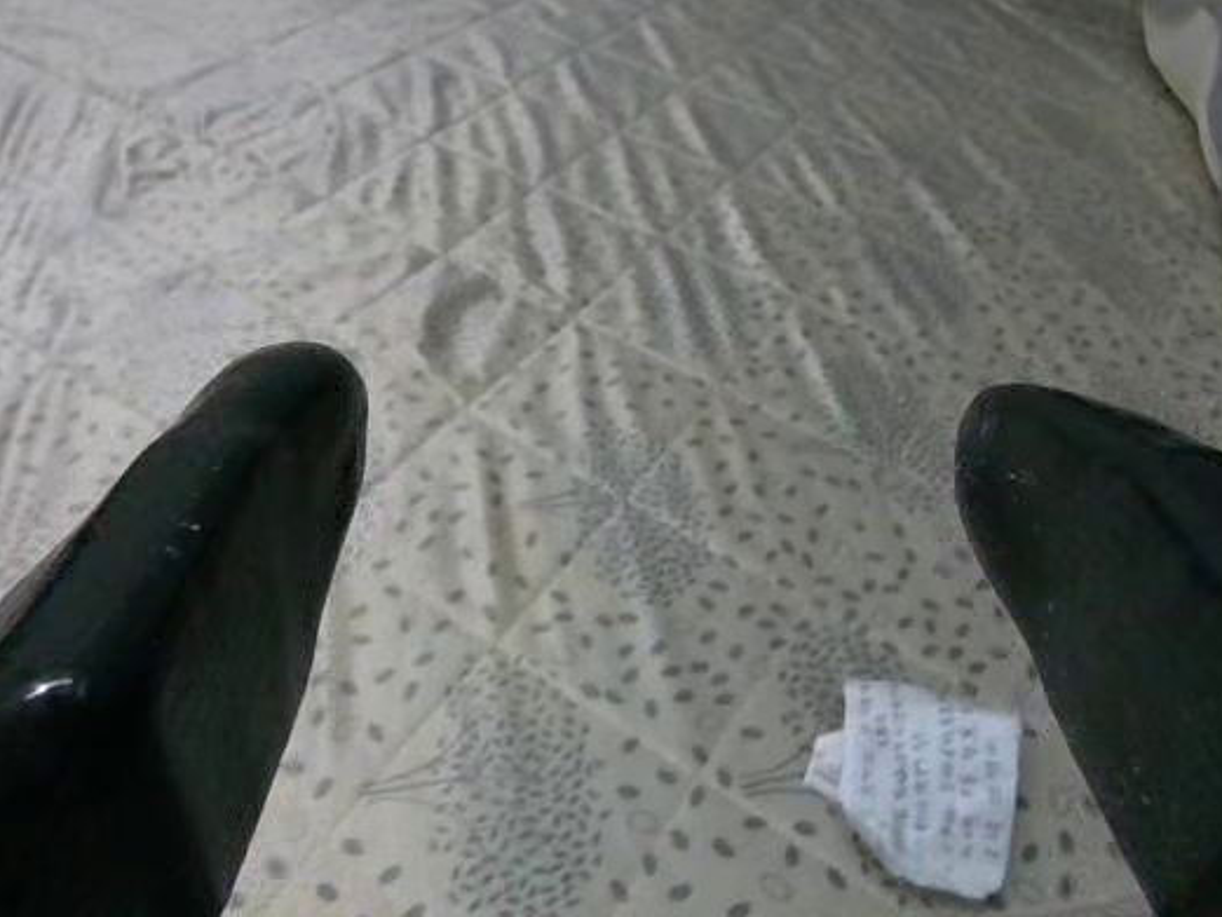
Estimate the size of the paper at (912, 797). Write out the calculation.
Actual span: about 6.3 cm
Edge pixels: (892, 870), (941, 699)
Apparent span = sqrt((941 - 892)^2 + (870 - 699)^2) = 178 px
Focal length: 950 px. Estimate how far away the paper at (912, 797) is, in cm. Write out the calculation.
Distance = focal length * actual span / apparent span = 950 * 6.3 / 178 = 33.6 cm
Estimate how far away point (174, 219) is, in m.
0.58
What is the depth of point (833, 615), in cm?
41.9
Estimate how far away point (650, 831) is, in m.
0.35
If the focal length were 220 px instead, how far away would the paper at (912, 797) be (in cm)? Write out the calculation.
Distance = focal length * actual span / apparent span = 220 * 6.3 / 178 = 7.8 cm
